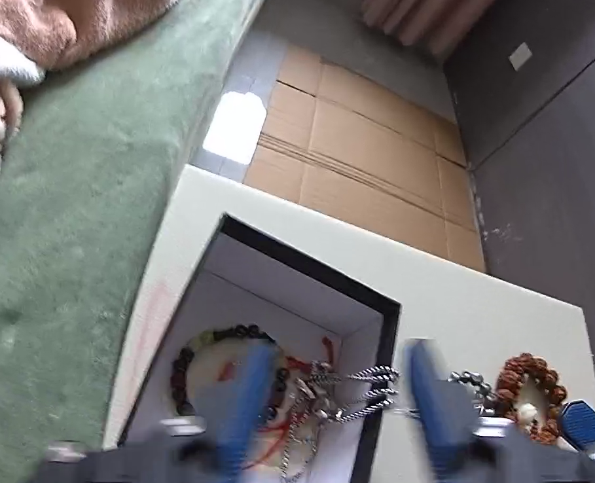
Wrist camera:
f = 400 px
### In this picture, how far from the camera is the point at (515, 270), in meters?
0.931 meters, roughly.

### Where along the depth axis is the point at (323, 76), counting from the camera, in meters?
I'd say 1.188 meters.

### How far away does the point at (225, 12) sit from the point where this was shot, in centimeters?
Depth: 39.7 centimeters.

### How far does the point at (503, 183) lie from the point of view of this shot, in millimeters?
1068 millimeters from the camera.

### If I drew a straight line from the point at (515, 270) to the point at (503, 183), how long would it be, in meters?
~0.287 meters

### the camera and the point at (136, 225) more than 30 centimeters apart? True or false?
False.

